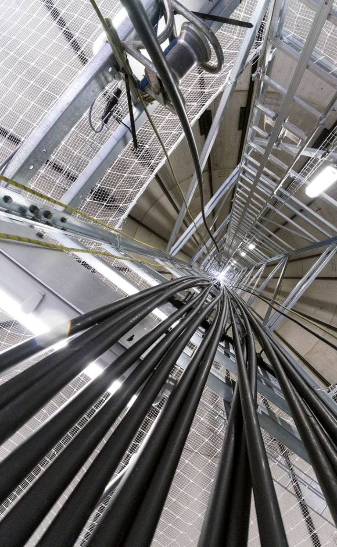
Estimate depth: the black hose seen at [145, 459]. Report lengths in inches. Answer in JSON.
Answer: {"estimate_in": 147.0}
